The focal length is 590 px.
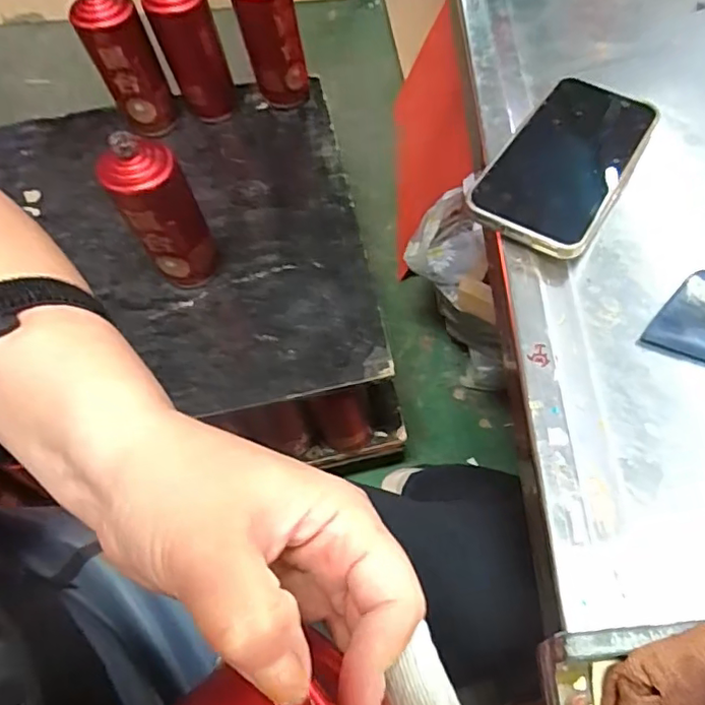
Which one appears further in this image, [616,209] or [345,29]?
[345,29]

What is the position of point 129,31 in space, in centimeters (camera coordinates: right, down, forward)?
(-28.3, -41.3, 89.8)

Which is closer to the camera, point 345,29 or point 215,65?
point 215,65

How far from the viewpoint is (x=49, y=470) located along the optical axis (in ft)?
0.769

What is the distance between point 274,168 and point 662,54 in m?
0.598

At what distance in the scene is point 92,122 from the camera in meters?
1.005

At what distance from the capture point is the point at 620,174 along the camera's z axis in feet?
1.188

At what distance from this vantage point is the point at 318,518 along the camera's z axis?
0.633 ft

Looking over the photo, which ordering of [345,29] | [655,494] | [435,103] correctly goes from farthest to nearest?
1. [345,29]
2. [435,103]
3. [655,494]

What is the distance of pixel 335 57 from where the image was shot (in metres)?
1.670

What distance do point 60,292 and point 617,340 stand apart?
0.886 ft

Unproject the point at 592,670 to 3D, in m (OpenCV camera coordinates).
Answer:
(0.094, 0.125, 0.205)

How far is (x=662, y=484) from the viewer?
0.265 m

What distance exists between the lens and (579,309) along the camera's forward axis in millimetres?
325

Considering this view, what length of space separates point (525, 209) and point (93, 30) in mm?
734

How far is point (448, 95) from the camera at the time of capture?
1202mm

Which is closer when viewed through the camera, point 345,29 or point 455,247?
point 455,247

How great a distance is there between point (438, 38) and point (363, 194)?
35.6cm

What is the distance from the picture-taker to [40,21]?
1680mm

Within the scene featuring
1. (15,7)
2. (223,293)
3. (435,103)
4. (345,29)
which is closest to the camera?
(223,293)

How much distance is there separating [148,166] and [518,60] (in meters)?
0.414

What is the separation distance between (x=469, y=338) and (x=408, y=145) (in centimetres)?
53.0

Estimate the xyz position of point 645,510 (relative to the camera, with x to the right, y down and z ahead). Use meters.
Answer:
(0.141, 0.076, 0.258)
